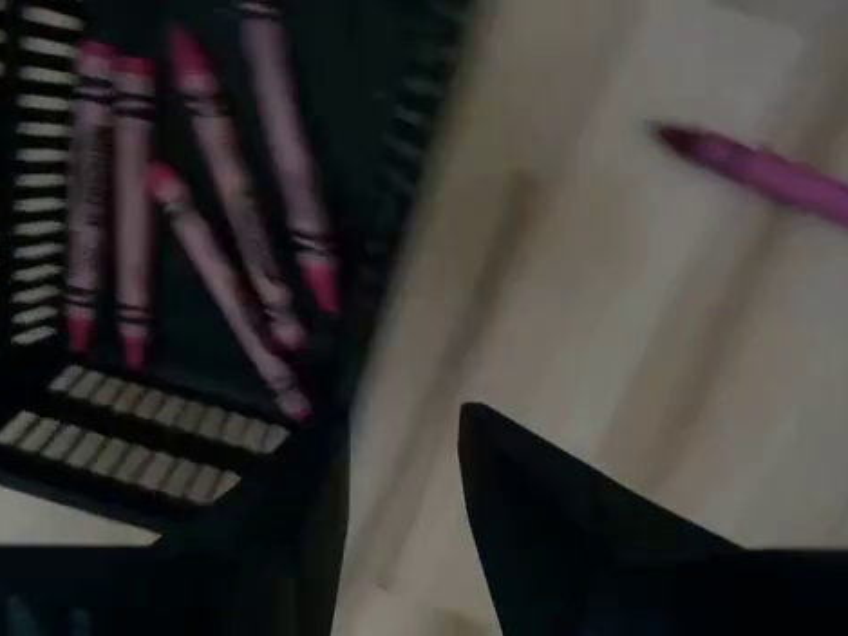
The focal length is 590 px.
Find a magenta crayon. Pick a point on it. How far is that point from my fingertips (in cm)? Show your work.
Where the fingertips would meet: pixel (416, 433), depth ~ 11.0 cm
Magenta crayon: pixel (810, 181), depth ~ 14.9 cm
Forward = object depth - fingertip depth = 14.9 - 11.0 = 3.9 cm
Right of the fingertips ~ 10.5 cm
Down from the fingertips ~ -5.8 cm
Straight-line distance = sqrt(forward**2 + right**2 + down**2) = sqrt(3.9**2 + 10.5**2 + (-5.8)**2) = 12.6 cm
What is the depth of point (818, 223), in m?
0.156
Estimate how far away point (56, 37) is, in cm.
15.1
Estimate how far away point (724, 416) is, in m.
0.177
